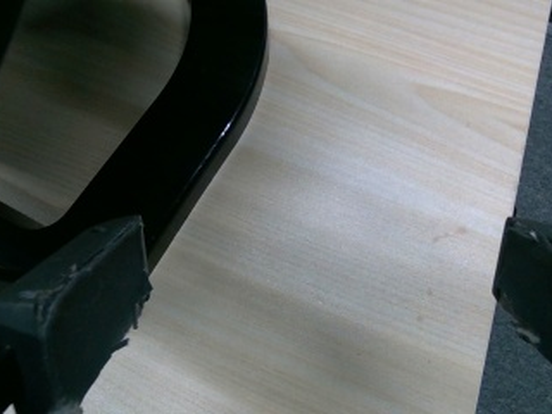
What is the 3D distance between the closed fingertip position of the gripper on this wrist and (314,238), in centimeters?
4.8

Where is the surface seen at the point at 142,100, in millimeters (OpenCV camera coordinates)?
(-66, -52, 186)

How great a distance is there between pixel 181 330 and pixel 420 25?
198 millimetres

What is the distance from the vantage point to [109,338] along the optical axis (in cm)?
7.5

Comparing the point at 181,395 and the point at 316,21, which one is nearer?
the point at 181,395

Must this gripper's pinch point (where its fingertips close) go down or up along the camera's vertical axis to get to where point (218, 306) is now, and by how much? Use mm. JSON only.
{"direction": "down", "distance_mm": 31}

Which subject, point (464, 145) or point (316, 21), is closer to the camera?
point (464, 145)

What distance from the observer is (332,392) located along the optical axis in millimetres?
137

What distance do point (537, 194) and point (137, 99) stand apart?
3.314 ft

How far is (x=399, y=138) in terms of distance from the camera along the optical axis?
7.00 inches

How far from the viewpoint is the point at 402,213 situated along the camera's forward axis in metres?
0.164

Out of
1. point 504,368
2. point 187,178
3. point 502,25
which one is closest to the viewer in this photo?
point 187,178

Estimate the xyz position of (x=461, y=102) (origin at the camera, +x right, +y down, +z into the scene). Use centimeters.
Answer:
(9.4, -5.3, 18.6)

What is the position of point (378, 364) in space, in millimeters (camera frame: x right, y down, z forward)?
(39, 60, 141)

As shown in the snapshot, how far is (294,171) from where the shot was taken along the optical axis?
0.172 metres

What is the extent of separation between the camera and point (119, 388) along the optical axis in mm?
138

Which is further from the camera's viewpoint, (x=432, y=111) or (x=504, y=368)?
(x=504, y=368)

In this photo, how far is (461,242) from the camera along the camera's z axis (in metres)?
0.159

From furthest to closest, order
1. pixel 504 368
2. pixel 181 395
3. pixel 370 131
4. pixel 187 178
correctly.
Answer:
pixel 504 368 > pixel 370 131 > pixel 187 178 > pixel 181 395

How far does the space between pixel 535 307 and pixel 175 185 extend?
130 mm

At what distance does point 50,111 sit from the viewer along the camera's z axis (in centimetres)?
18.4

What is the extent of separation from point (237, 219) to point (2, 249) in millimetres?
91

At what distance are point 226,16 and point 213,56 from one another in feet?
0.087

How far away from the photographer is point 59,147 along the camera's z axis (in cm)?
17.6

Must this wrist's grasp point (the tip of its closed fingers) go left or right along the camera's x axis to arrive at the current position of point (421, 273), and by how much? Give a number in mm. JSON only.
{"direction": "right", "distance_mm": 48}

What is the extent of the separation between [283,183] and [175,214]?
0.049m

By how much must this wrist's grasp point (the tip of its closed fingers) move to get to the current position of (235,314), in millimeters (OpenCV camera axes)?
(-28, 34, 36)
